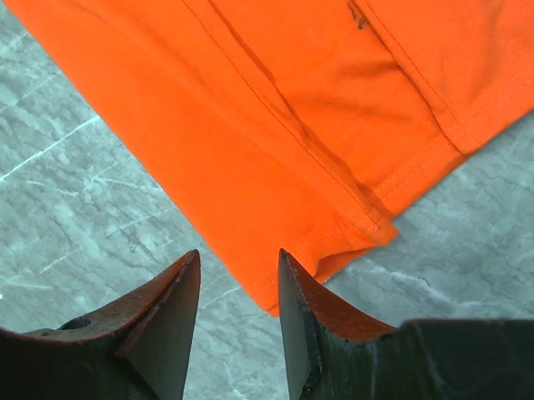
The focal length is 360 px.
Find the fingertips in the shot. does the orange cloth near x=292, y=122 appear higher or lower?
higher

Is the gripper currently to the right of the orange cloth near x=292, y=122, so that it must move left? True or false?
false

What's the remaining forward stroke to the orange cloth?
8 centimetres

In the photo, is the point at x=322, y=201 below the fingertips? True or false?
false

